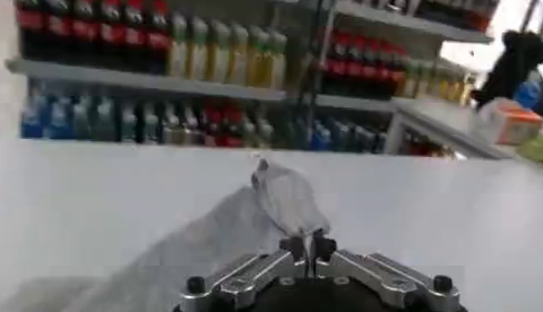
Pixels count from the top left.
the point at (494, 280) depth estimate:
0.40 metres.
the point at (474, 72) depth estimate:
1.70 metres.
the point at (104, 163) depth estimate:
0.49 metres.
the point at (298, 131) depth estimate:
1.40 metres.
